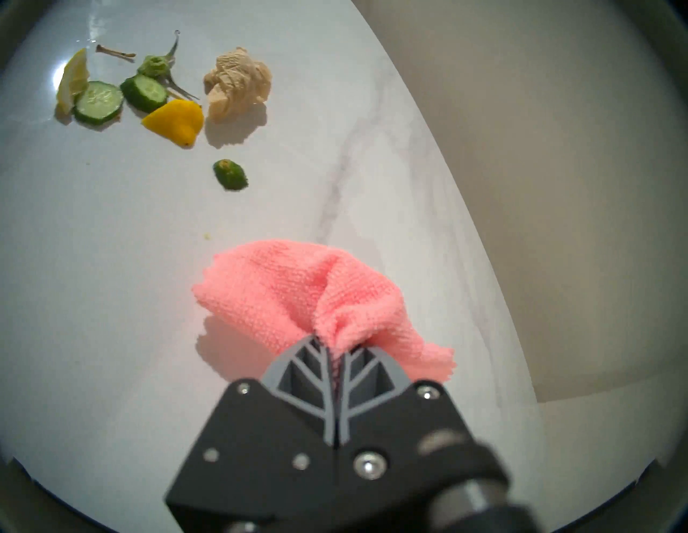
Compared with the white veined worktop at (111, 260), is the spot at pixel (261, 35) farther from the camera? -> Yes
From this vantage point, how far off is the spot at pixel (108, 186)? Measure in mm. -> 107 millimetres.
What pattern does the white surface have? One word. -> Marbled
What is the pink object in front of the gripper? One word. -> Cloth
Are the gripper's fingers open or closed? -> They are closed, pinching the pink cloth.
